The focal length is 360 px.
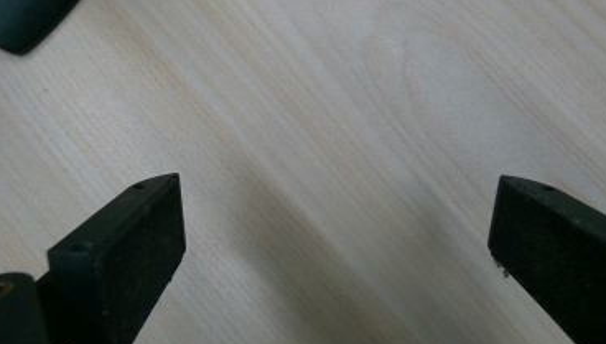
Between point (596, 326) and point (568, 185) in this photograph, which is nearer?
point (596, 326)

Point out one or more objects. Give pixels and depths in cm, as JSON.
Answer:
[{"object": "stapler", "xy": [13, 2], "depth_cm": 12.6}]

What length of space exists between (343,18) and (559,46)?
0.074m

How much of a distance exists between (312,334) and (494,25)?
122mm

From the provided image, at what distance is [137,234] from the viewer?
7.0cm

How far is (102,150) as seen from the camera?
0.417 ft

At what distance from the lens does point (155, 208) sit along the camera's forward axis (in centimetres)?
7.7

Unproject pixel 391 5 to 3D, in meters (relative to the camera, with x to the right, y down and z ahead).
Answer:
(0.031, -0.058, 0.123)

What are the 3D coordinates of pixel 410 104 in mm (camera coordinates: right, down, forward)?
(37, -23, 121)

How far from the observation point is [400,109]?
0.121 metres

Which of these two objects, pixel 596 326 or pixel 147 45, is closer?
pixel 596 326

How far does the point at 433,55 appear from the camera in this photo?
12.1cm

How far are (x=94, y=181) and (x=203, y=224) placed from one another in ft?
0.139

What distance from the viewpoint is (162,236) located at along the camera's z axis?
82mm

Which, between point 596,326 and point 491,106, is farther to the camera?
point 491,106

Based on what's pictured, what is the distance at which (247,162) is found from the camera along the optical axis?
124 mm

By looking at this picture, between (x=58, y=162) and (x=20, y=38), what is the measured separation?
0.047 meters

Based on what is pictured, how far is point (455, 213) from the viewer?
0.119 m
